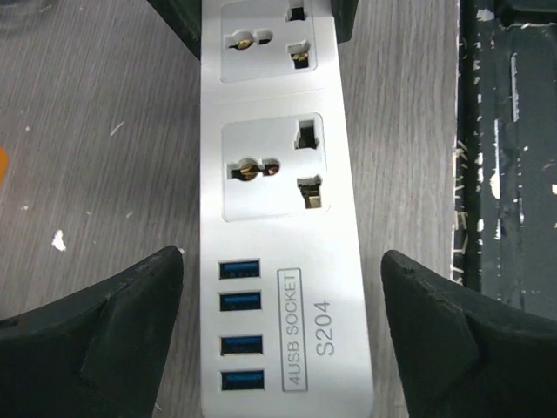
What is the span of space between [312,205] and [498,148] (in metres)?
0.122

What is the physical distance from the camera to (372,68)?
7.83 inches

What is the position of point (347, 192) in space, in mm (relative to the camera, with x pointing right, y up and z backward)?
(21, 5, -113)

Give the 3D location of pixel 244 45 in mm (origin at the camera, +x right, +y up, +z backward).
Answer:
(-12, 59, -137)

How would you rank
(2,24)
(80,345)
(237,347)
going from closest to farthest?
1. (80,345)
2. (237,347)
3. (2,24)

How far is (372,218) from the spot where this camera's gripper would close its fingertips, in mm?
55

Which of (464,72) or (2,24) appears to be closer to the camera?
(464,72)

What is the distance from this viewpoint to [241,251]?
0.368 ft

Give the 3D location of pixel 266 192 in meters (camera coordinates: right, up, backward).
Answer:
(-0.004, 0.005, -0.116)

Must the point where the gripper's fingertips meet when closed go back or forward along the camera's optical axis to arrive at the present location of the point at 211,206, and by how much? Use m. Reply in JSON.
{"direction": "back", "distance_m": 0.032}

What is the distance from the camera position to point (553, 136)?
180mm

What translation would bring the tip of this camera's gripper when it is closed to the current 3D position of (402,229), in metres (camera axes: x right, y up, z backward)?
(0.057, 0.009, -0.027)

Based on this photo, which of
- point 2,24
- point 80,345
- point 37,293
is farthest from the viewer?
point 2,24

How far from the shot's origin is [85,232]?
0.189 m

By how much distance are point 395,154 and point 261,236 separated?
0.103 meters

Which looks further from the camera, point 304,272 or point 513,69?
point 513,69

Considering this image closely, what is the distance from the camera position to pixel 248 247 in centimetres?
11.2

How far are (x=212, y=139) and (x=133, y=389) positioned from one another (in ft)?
0.254

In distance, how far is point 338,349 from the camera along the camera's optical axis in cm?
10.1

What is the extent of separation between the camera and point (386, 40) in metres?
0.203

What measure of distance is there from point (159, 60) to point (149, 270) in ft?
0.466

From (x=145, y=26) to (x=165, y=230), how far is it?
0.122 metres

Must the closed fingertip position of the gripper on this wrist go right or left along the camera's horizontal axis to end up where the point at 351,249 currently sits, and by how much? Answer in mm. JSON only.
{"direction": "right", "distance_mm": 20}

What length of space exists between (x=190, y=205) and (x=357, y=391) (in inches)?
4.78

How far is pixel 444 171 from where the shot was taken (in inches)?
7.14

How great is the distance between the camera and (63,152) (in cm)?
20.1
